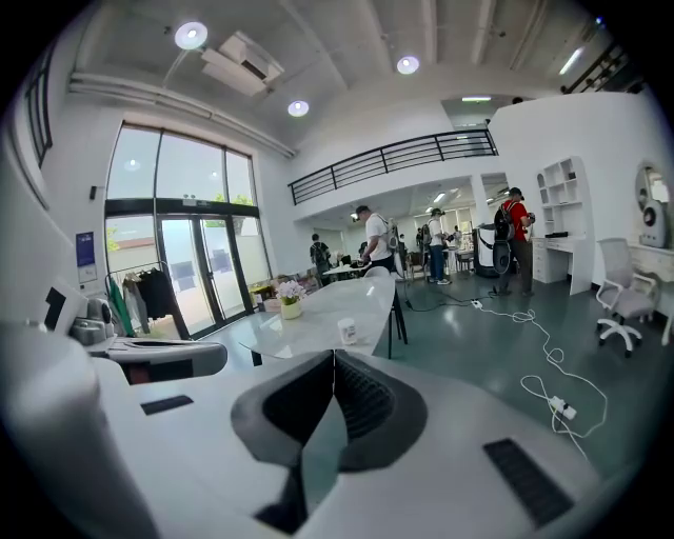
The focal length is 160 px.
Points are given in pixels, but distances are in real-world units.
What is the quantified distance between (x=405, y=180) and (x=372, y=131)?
73.08 inches

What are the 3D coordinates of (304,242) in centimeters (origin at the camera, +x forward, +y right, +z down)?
(534.3, -106.7, -106.5)

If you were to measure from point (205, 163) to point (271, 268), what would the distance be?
10.203 ft

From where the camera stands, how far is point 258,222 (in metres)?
3.998

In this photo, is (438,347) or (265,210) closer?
(438,347)

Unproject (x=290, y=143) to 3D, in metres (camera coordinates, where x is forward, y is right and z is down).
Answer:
(4.508, -1.590, -4.516)

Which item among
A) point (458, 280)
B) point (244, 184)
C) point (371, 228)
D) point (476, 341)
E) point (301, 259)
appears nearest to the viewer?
point (476, 341)

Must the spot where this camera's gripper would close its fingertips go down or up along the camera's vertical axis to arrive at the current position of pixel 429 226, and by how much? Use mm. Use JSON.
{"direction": "up", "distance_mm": 993}

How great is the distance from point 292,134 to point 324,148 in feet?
4.960

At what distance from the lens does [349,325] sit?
1.591 ft

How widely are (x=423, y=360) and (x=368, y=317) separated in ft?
3.158

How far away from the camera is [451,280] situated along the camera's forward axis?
9.816ft

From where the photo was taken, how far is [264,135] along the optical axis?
10.822ft

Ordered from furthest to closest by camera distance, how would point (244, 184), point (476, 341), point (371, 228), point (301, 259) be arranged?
1. point (301, 259)
2. point (244, 184)
3. point (371, 228)
4. point (476, 341)

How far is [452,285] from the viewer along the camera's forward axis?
2.680 m

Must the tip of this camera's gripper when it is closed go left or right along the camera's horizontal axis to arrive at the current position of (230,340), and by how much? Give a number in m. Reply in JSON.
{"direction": "left", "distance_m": 1.734}

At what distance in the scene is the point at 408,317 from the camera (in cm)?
200.0

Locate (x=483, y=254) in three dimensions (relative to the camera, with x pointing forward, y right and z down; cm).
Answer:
(250.8, 296.9, -39.2)

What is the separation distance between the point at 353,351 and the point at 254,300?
376.7 centimetres

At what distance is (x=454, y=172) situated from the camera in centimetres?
291.9

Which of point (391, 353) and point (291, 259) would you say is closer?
point (391, 353)

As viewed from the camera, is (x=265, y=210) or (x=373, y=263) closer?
(x=373, y=263)

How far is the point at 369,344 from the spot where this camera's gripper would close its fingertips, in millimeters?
419

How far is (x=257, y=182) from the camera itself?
3.825 metres

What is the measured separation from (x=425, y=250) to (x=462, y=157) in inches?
108.44

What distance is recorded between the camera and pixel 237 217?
343.0 cm

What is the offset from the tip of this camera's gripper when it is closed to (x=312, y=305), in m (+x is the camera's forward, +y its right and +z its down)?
(0.886, -0.144, 0.151)
